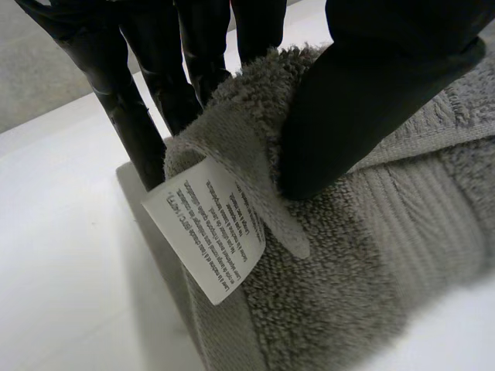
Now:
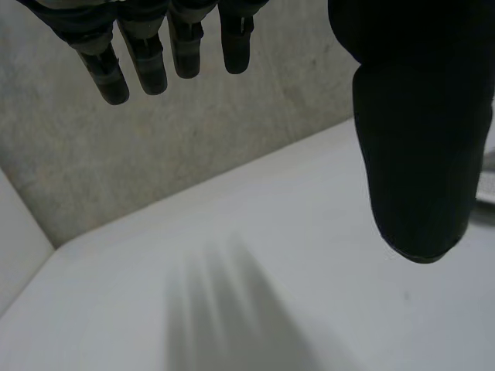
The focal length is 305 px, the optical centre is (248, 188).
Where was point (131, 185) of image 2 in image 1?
[37, 80]
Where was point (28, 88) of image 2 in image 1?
out of view
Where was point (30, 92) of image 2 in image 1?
out of view
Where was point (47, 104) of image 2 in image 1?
out of view
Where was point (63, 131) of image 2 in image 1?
out of view
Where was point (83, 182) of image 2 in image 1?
out of view
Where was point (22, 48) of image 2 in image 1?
out of view
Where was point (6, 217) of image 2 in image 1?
out of view
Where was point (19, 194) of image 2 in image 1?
out of view
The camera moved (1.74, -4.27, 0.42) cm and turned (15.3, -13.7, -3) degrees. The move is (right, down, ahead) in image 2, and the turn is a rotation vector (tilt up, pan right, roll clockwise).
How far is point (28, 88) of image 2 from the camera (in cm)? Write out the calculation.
Match in image 1: out of view, so can't triangulate
Estimated depth ≈ 55.2 cm
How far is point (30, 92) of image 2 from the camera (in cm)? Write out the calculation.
Match in image 1: out of view, so can't triangulate
Estimated depth ≈ 55.4 cm
